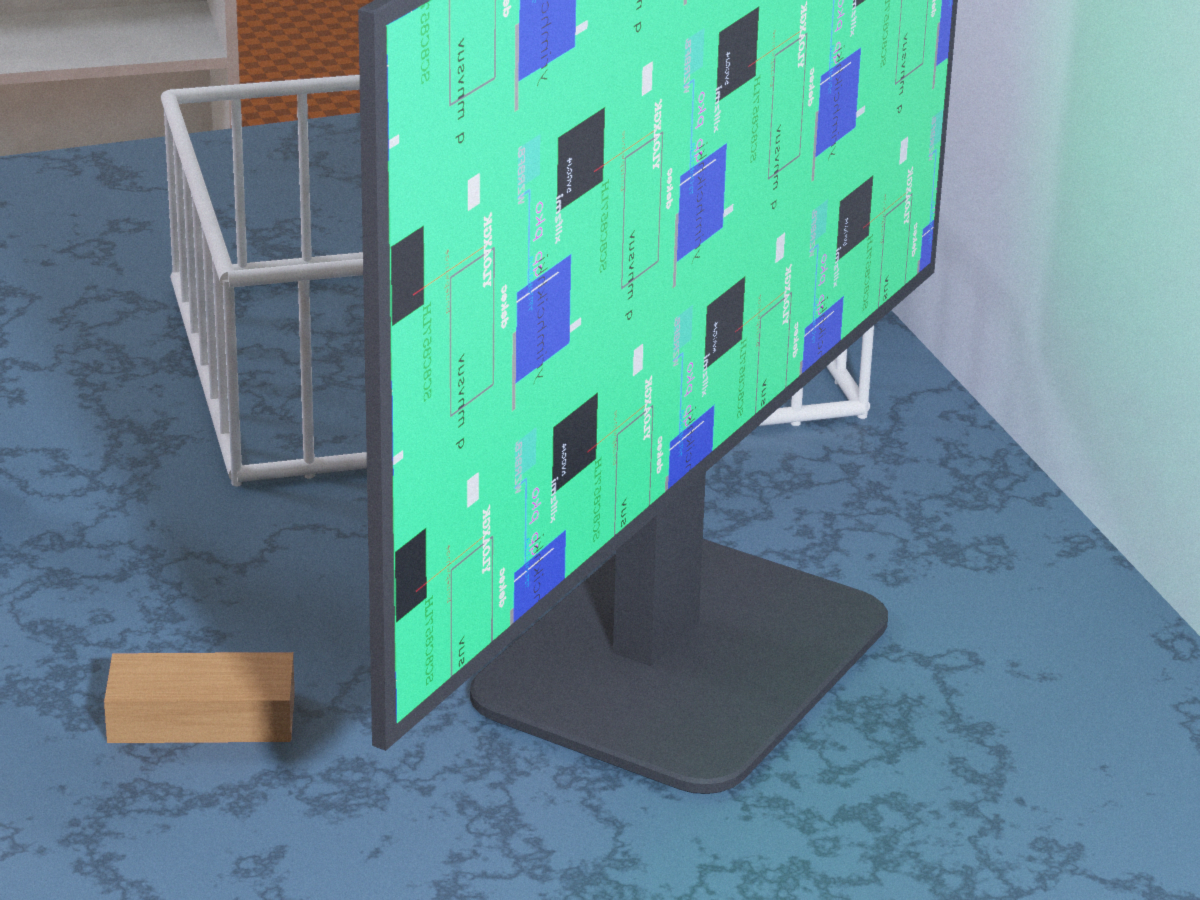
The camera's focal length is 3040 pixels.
**Question:** From this vantage point, how far off is the monitor at (622, 347)?
A) 1.5 metres
B) 2.2 metres
C) 1.1 metres
**Answer:** A

**Question:** How much farther from the viewer is pixel (690, 553) than pixel (452, 128)?
A) 0.4 metres
B) 0.6 metres
**Answer:** A

**Question:** Estimate the camera's range to the block at (200, 697).
A) 0.6 metres
B) 2.8 metres
C) 1.6 metres
D) 1.0 metres
**Answer:** C

**Question:** Length of the straight line joining the block at (200, 697) and the monitor at (622, 347)?
A) 0.7 metres
B) 0.3 metres
**Answer:** B

**Question:** What's the depth to pixel (622, 587)?
A) 1.7 metres
B) 2.5 metres
**Answer:** A

**Question:** i need the depth for pixel (674, 230)
A) 1.6 metres
B) 0.9 metres
C) 2.7 metres
**Answer:** A

**Question:** depth of pixel (839, 104)
A) 0.8 metres
B) 0.2 metres
C) 0.4 metres
D) 1.7 metres
**Answer:** D

